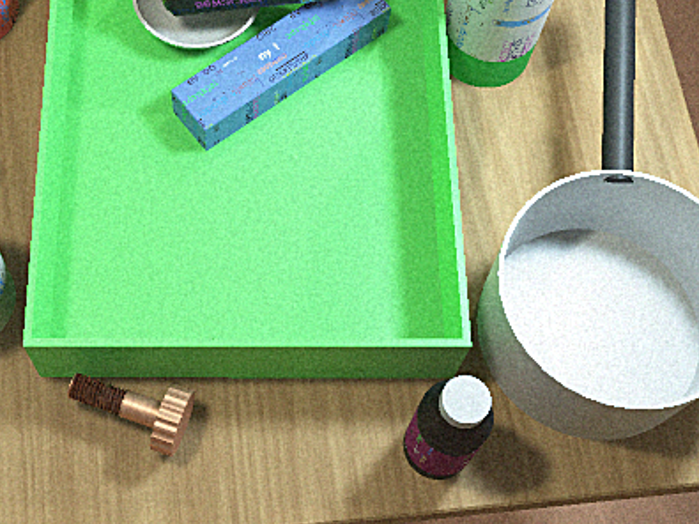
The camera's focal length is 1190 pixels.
Q1. Can you estimate how far the bottle at [448, 427] is from the box at [278, 62] in cm?
A1. 32.8 cm or so.

Q2. How far off is the box at [278, 62] from whoever took this picture in cm?
A2. Roughly 91.9 cm from the viewpoint.

Q3. How far away from the viewer does the pot at [614, 278] sit in cm?
A3. I'd say 91.2 cm.

Q4. What depth would a depth sensor at the camera report for the bottle at [448, 427] in cm?
A4. Around 75.4 cm.

Q5. am i right that the spot at [384, 448] is further from camera than the spot at [577, 507]
A5. no

Q6. So how far away from us is the spot at [542, 7] in this picture in cm?
A6. The camera is 87.7 cm from the spot at [542, 7].

